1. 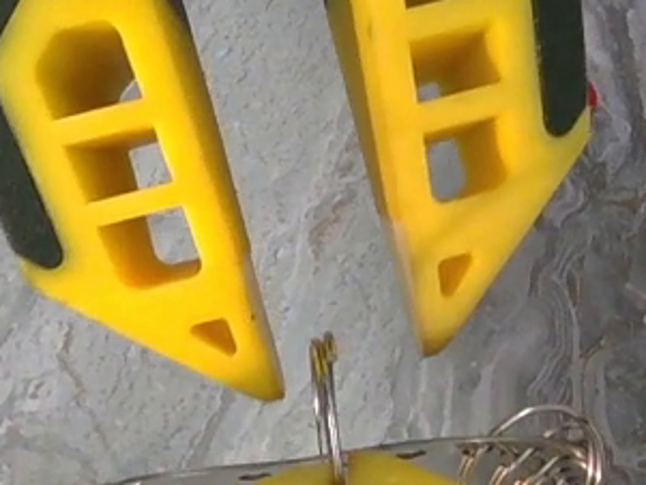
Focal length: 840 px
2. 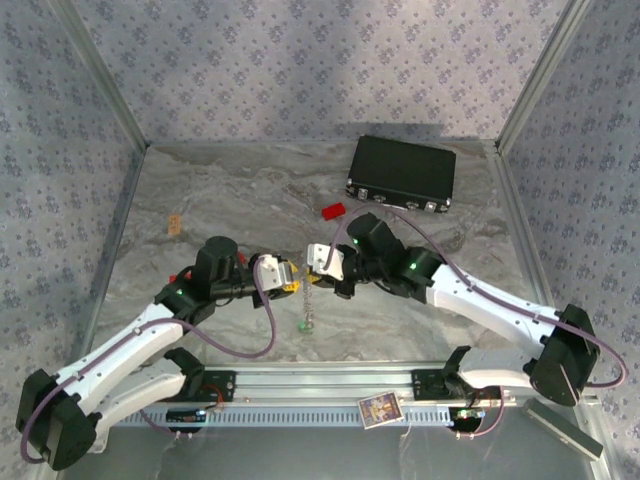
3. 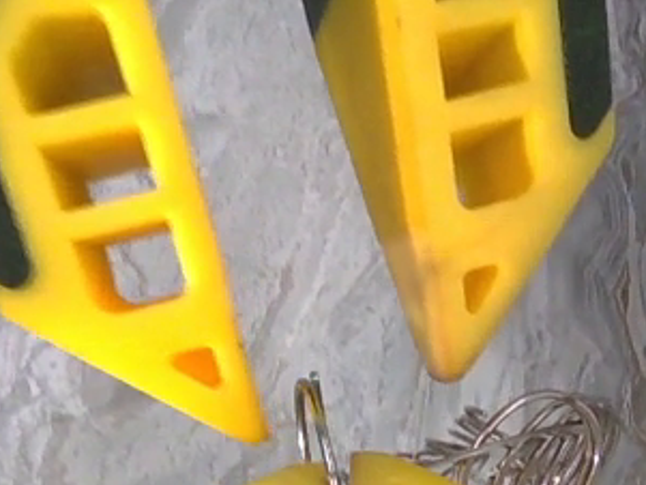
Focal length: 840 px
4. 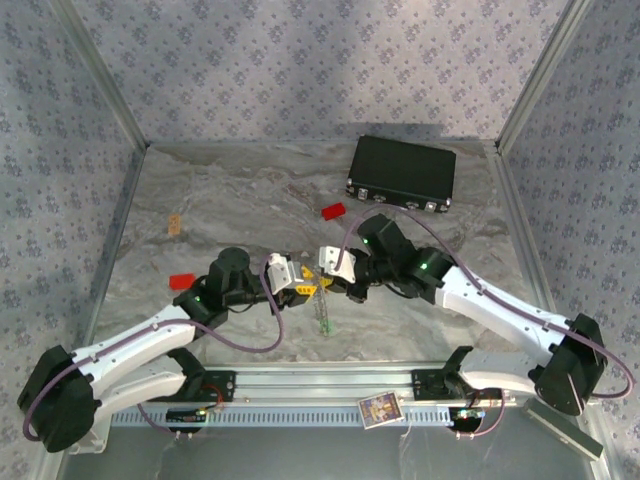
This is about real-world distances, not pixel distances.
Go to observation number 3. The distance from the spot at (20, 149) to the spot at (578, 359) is 26cm.
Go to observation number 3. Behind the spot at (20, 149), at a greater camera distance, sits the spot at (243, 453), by 20cm.
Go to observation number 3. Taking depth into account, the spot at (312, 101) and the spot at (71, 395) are 14cm apart.
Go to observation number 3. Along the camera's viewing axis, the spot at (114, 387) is 29cm out.
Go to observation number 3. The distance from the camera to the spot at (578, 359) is 31cm.
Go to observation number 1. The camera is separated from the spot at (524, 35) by 10cm.
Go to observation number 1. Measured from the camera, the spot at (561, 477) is 31cm away.
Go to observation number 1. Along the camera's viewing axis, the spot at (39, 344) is 30cm out.
